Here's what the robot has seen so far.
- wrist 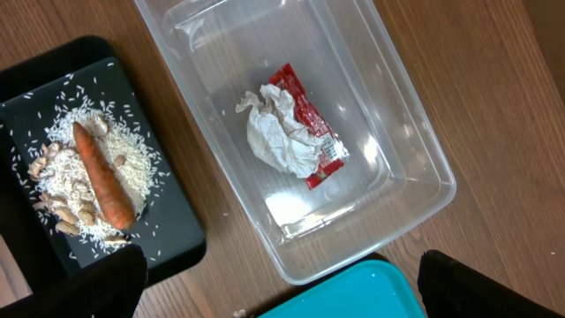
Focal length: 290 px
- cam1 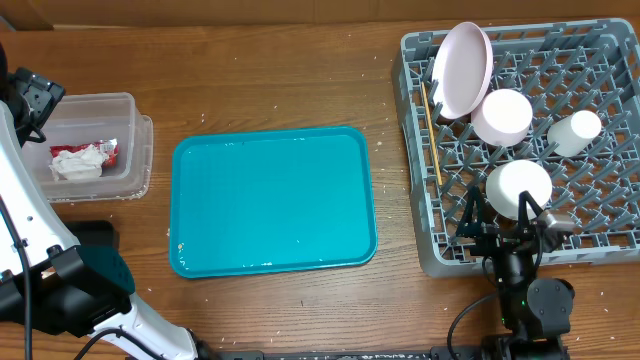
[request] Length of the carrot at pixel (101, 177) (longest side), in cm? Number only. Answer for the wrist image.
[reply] 12.5
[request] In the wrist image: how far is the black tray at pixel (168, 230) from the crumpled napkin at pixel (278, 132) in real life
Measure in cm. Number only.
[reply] 18.5
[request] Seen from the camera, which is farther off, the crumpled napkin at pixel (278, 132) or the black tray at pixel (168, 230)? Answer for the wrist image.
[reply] black tray
